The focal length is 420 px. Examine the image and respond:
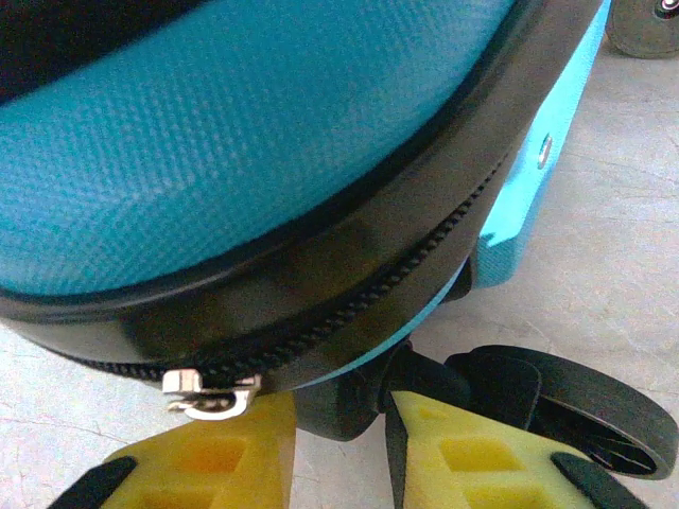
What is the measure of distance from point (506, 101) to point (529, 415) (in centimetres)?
7.4

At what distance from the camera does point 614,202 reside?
189 millimetres

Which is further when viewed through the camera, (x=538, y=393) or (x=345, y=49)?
(x=538, y=393)

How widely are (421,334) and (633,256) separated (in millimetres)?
95

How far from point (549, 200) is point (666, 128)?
0.071 meters

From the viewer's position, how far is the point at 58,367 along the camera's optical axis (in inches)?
8.70

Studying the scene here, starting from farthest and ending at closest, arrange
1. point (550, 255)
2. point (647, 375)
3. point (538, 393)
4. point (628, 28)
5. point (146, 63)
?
point (628, 28) > point (550, 255) > point (647, 375) > point (538, 393) > point (146, 63)

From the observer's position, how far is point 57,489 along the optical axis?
0.600 feet

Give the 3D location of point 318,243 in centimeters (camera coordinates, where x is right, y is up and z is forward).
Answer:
(-0.2, 0.1, 4.8)

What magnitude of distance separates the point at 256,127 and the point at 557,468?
6.3 cm

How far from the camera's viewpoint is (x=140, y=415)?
192 mm

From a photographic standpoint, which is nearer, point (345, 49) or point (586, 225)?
point (345, 49)

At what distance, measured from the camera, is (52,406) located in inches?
8.19

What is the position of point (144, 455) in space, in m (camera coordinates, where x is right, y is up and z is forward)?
(-0.030, -0.031, 0.065)

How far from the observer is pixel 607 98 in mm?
225

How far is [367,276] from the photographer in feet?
0.183

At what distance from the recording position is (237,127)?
45 millimetres
